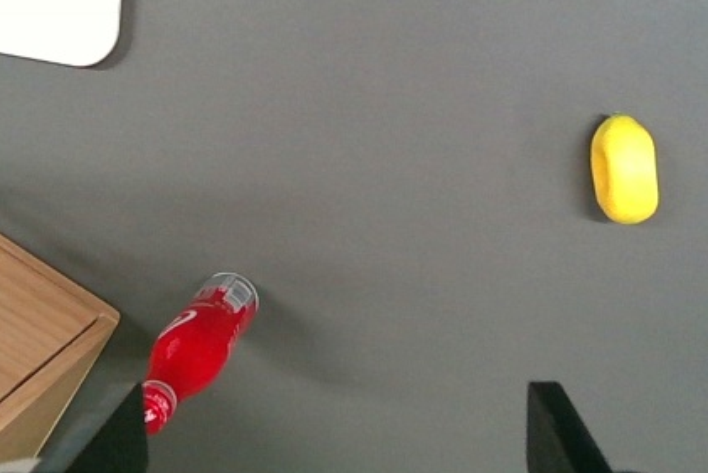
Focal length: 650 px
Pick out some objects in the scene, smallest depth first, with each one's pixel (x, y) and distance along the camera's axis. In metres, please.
- red soda bottle: [197, 345], 0.464 m
- yellow computer mouse: [623, 155], 0.479 m

